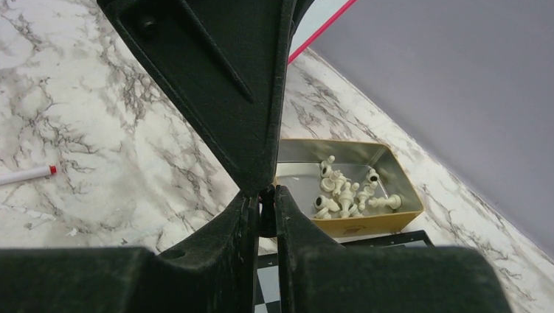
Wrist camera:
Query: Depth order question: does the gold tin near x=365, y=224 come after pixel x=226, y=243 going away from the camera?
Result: yep
